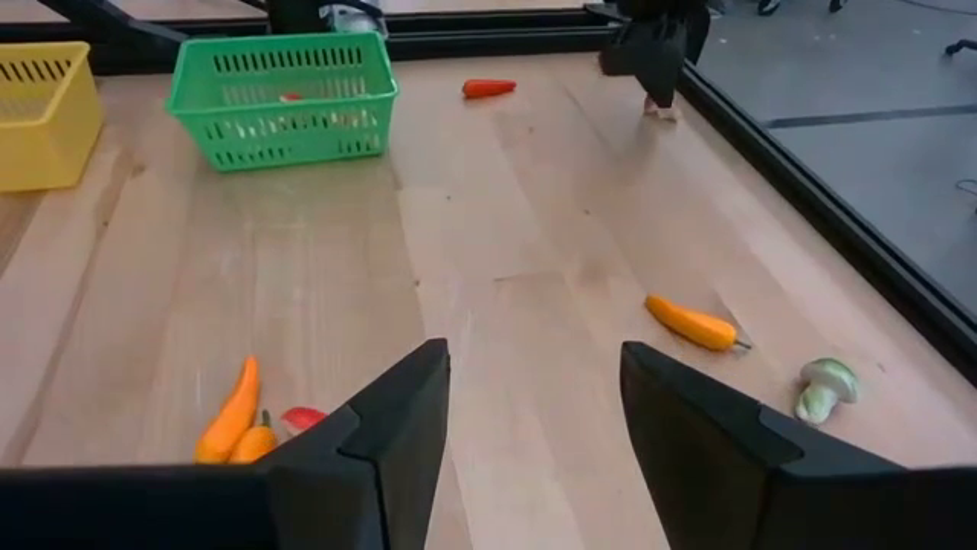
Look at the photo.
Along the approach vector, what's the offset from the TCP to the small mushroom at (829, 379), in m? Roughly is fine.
~0.12 meters.

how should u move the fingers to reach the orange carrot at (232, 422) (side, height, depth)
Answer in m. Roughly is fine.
0.13 meters to the left, 0.09 meters down, 0.09 meters forward.

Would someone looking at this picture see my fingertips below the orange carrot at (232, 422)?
No.

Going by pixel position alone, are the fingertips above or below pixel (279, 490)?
Above.

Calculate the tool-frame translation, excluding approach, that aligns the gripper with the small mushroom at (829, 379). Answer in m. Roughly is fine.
0.16 meters to the right, 0.08 meters down.

